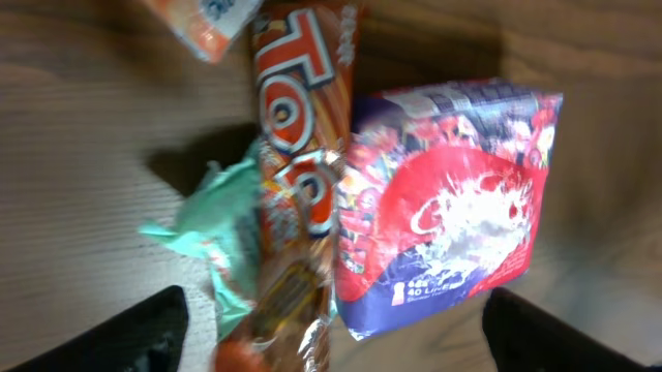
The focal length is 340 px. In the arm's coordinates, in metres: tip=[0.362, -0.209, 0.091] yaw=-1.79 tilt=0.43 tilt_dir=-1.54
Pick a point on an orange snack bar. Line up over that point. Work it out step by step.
Orange snack bar: at (302, 155)
Spot straight below the gripper: (286, 236)
Offset right in the image ~ 0.009 m
Offset up in the image ~ 0.032 m
Image right, in the arm's axes = (cos(yaw), sin(yaw)) = (cos(-1.79), sin(-1.79)) = (-0.217, -0.976)
Image up, in the arm's axes = (-sin(yaw), cos(yaw)) = (0.976, -0.217)
Move = offset right * image right + offset up * image up = 0.009 * (-0.217, -0.976) + 0.032 * (0.976, -0.217) = (0.029, -0.016) m
New position = tip + move = (0.362, -0.209) + (0.029, -0.016) = (0.391, -0.225) m
Length of the move = sqrt(0.029**2 + (-0.016)**2) = 0.033 m
Already lined up (within 0.02 m)? 0.033 >= 0.02, so no
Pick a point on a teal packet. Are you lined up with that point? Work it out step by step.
Teal packet: at (212, 233)
Spot straight below the gripper: (286, 236)
Offset right in the image ~ -0.026 m
Offset up in the image ~ -0.002 m
Image right, in the arm's axes = (cos(yaw), sin(yaw)) = (cos(-1.79), sin(-1.79)) = (-0.217, -0.976)
Image up, in the arm's axes = (-sin(yaw), cos(yaw)) = (0.976, -0.217)
Move = offset right * image right + offset up * image up = -0.026 * (-0.217, -0.976) + (-0.002) * (0.976, -0.217) = (0.004, 0.026) m
New position = tip + move = (0.362, -0.209) + (0.004, 0.026) = (0.366, -0.183) m
Length of the move = sqrt(0.004**2 + 0.026**2) = 0.026 m
Lined up (within 0.02 m)? 0.026 >= 0.02, so no
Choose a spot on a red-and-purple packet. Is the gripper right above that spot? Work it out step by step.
Red-and-purple packet: at (450, 202)
Spot straight below the gripper: (286, 236)
Offset right in the image ~ 0.078 m
Offset up in the image ~ 0.004 m
Image right, in the arm's axes = (cos(yaw), sin(yaw)) = (cos(-1.79), sin(-1.79)) = (-0.217, -0.976)
Image up, in the arm's axes = (-sin(yaw), cos(yaw)) = (0.976, -0.217)
Move = offset right * image right + offset up * image up = 0.078 * (-0.217, -0.976) + 0.004 * (0.976, -0.217) = (-0.013, -0.077) m
New position = tip + move = (0.362, -0.209) + (-0.013, -0.077) = (0.349, -0.286) m
Length of the move = sqrt((-0.013)**2 + (-0.077)**2) = 0.078 m
Lined up (within 0.02 m)? 0.078 >= 0.02, so no
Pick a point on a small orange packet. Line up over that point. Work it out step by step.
Small orange packet: at (202, 22)
Spot straight below the gripper: (286, 236)
Offset right in the image ~ -0.021 m
Offset up in the image ~ 0.078 m
Image right, in the arm's axes = (cos(yaw), sin(yaw)) = (cos(-1.79), sin(-1.79)) = (-0.217, -0.976)
Image up, in the arm's axes = (-sin(yaw), cos(yaw)) = (0.976, -0.217)
Move = offset right * image right + offset up * image up = -0.021 * (-0.217, -0.976) + 0.078 * (0.976, -0.217) = (0.081, 0.004) m
New position = tip + move = (0.362, -0.209) + (0.081, 0.004) = (0.443, -0.205) m
Length of the move = sqrt(0.081**2 + 0.004**2) = 0.081 m
Already lined up (within 0.02 m)? 0.081 >= 0.02, so no
